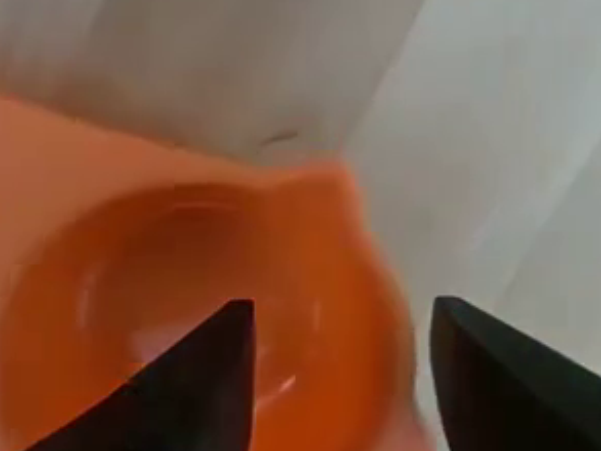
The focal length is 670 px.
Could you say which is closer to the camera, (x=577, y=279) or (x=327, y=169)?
(x=327, y=169)

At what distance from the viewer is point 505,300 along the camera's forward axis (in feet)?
0.462

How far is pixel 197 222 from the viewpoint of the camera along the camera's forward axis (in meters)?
0.113

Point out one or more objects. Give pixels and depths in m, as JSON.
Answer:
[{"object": "orange measuring cup", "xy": [134, 294], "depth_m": 0.114}]

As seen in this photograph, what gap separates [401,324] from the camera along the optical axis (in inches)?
4.79

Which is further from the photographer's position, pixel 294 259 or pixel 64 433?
pixel 294 259

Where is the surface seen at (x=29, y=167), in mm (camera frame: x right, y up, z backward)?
(-43, 9, -104)

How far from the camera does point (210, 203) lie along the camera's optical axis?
4.43 inches

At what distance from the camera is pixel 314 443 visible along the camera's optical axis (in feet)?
0.389

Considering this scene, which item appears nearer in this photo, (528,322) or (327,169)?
(327,169)

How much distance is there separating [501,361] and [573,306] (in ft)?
0.248

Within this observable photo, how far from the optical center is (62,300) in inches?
4.39

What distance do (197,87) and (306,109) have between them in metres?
0.020

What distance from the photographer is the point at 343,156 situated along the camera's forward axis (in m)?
0.120

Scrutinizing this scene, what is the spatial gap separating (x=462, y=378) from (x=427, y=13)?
64 mm

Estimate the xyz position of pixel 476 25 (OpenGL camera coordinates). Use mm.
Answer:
(32, 36, -120)

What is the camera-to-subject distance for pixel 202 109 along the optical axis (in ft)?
0.363

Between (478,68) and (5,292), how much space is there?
3.66 inches
